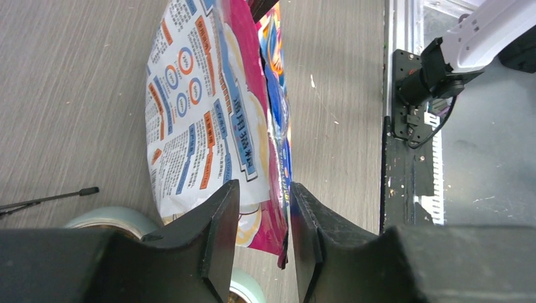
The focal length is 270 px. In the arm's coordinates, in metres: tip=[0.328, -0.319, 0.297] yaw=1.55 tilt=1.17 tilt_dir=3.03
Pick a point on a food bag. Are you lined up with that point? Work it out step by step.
Food bag: at (211, 142)
Where the gripper would land if it went straight down: (224, 215)
Error right in the picture: about -0.027 m
Error up in the picture: about 0.048 m
Picture right, in the arm's axes = (cos(yaw), sin(yaw)) = (cos(1.55), sin(1.55)) = (0.021, 1.000)
Picture up, in the arm's axes = (-sin(yaw), cos(yaw)) = (-1.000, 0.021)
Move = error right * picture right + error up * picture up = -0.027 * (0.021, 1.000) + 0.048 * (-1.000, 0.021) = (-0.049, -0.026) m
Goal = tip + move = (0.328, -0.319) + (-0.049, -0.026) = (0.279, -0.345) m
Length of the move = sqrt((-0.049)^2 + (-0.026)^2) = 0.055 m
Lined up (within 0.02 m)? 0.055 >= 0.02, so no
